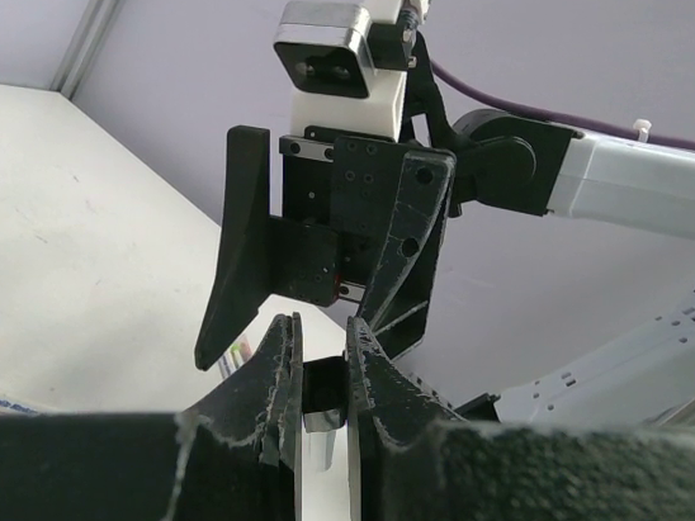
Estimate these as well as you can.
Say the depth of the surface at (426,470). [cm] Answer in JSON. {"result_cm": 4.4}
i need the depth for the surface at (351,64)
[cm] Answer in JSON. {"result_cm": 22.6}
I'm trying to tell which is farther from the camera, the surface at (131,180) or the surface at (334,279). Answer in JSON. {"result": "surface at (131,180)"}
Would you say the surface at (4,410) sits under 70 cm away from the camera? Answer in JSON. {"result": true}
